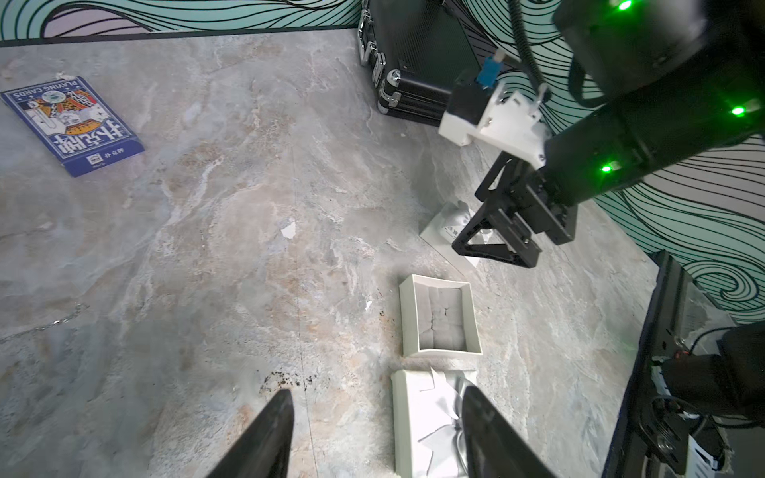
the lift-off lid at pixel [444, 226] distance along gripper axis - 24.7cm
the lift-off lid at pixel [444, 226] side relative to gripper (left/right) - right
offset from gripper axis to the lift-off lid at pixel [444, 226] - 8.4cm right; 4.5cm down
